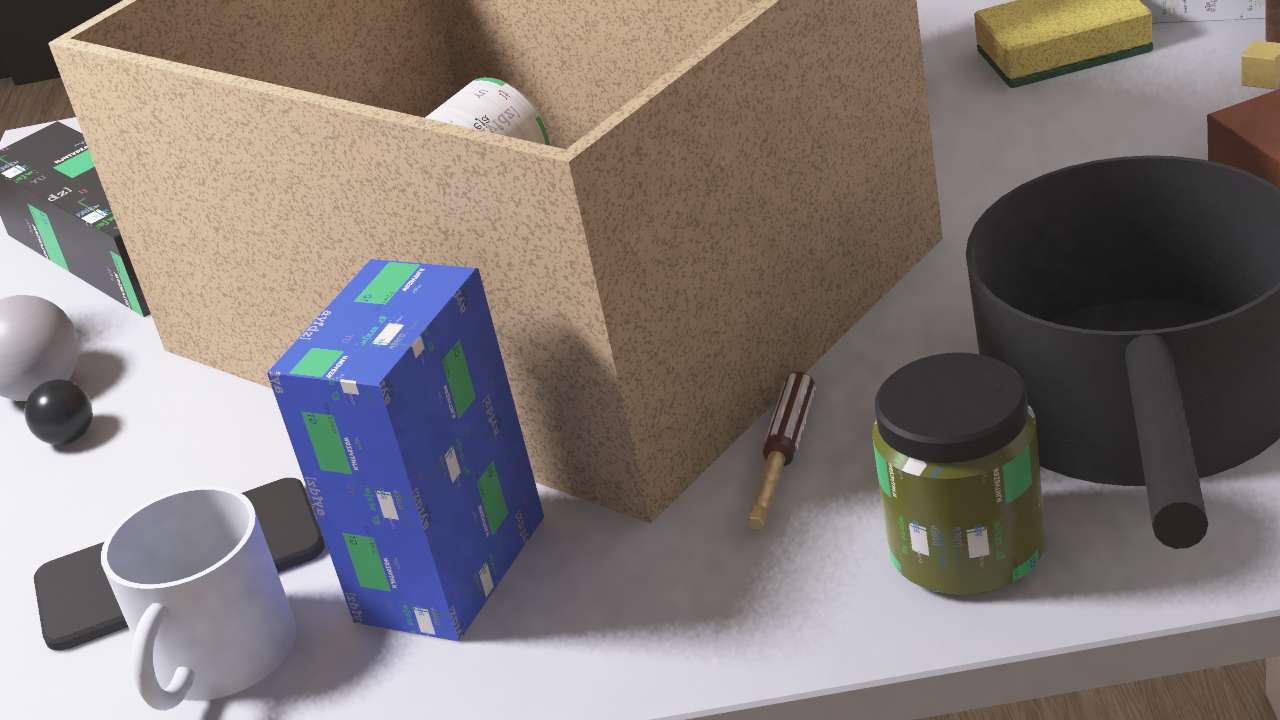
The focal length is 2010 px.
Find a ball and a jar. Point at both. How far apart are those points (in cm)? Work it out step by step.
Ball: pixel (58, 412), depth ≈ 119.9 cm
Jar: pixel (959, 473), depth ≈ 92.4 cm
Gap across the image ≈ 49.4 cm
Depth gap = 119.9 − 92.4 = 27.5 cm
Distance = √(gap across the image² + depth gap²) = √(49.4² + 27.5²) = 56.5 cm
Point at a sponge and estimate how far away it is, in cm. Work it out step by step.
Pixel: (1060, 36)
Edge pixels: (980, 53), (1148, 9)
Size in the image = √((1148 − 980)² + (53 − 9)²) = 174 px
Physical size ≈ 11.7 cm
Depth = focal length × physical size / size in the image = 2010 × 11.7 / 174 = 135.2 cm
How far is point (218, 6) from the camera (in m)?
1.251
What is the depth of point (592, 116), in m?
1.363
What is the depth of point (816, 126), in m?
1.096
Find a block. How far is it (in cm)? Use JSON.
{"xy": [1261, 65], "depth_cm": 130.9}
